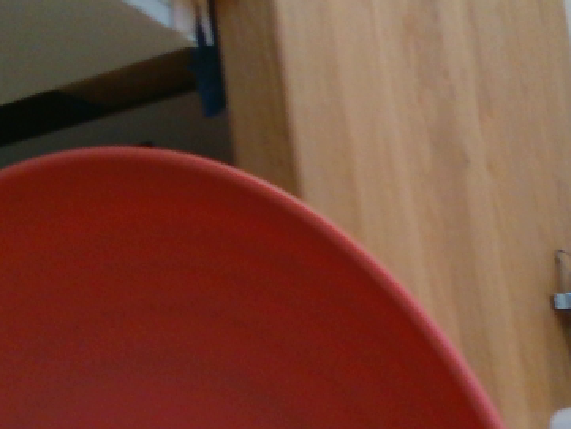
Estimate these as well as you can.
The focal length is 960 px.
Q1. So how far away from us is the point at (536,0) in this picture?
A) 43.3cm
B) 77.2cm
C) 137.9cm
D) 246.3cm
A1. B

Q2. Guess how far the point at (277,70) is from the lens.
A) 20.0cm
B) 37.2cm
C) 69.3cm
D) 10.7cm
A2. B

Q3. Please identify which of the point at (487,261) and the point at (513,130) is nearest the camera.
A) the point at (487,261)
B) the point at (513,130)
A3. A

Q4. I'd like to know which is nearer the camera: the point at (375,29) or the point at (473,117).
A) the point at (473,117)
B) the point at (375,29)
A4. B

